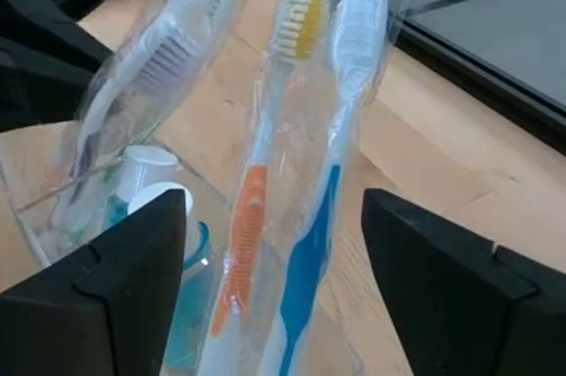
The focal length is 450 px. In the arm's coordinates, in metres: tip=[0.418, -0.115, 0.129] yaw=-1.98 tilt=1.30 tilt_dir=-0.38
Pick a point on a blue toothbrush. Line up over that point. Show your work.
Blue toothbrush: pixel (341, 58)
Where the gripper would land: (278, 322)
Error right in the picture: about 0.021 m
Error up in the picture: about 0.030 m
Picture right, in the arm's axes = (cos(yaw), sin(yaw)) = (cos(-1.98), sin(-1.98)) = (-0.398, -0.917)
Picture up, in the arm's axes = (-sin(yaw), cos(yaw)) = (0.917, -0.398)
Move = error right * picture right + error up * picture up = 0.021 * (-0.398, -0.917) + 0.030 * (0.917, -0.398) = (0.019, -0.031) m
Target = tip + move = (0.418, -0.115) + (0.019, -0.031) = (0.437, -0.146) m
Distance to move = sqrt(0.019^2 + (-0.031)^2) = 0.036 m
Already lined up (within 0.02 m)? 0.036 >= 0.02, so no
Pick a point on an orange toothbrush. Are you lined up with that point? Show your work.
Orange toothbrush: pixel (249, 223)
Where the gripper would land: (278, 322)
Error right in the picture: about -0.007 m
Error up in the picture: about 0.025 m
Picture right, in the arm's axes = (cos(yaw), sin(yaw)) = (cos(-1.98), sin(-1.98)) = (-0.398, -0.917)
Picture up, in the arm's axes = (-sin(yaw), cos(yaw)) = (0.917, -0.398)
Move = error right * picture right + error up * picture up = -0.007 * (-0.398, -0.917) + 0.025 * (0.917, -0.398) = (0.026, -0.004) m
Target = tip + move = (0.418, -0.115) + (0.026, -0.004) = (0.444, -0.119) m
Distance to move = sqrt(0.026^2 + (-0.004)^2) = 0.026 m
Lined up (within 0.02 m)? 0.026 >= 0.02, so no
